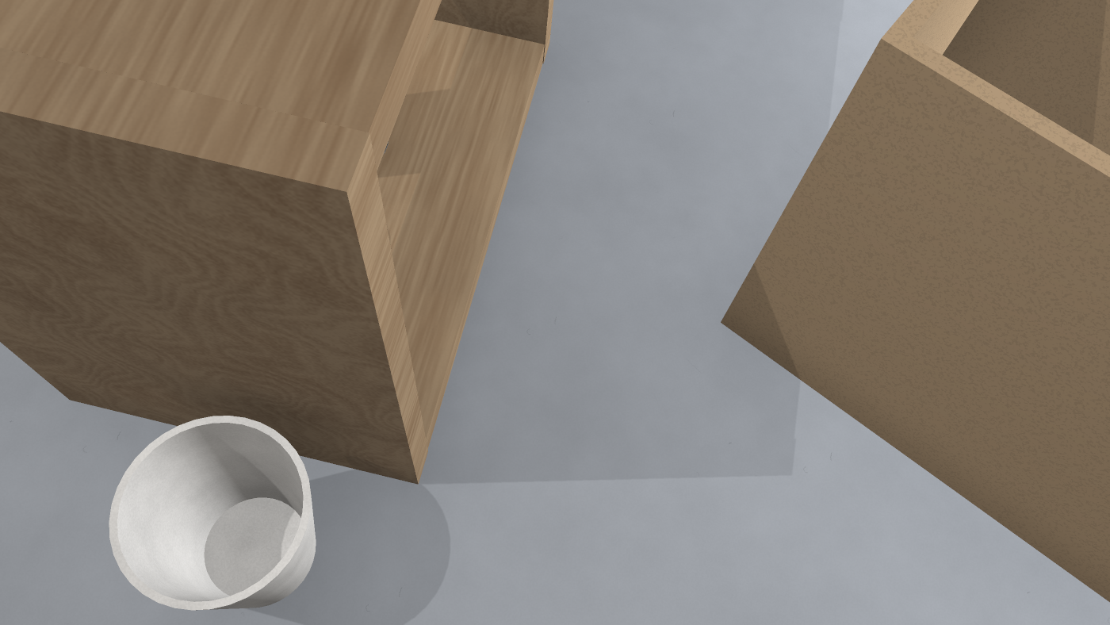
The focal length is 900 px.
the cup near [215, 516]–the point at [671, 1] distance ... 416 millimeters.
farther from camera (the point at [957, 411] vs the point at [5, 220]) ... The point at [957, 411].
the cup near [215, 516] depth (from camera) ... 421 millimeters.
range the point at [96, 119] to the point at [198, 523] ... 249 millimeters.
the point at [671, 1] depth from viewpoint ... 590 millimeters.
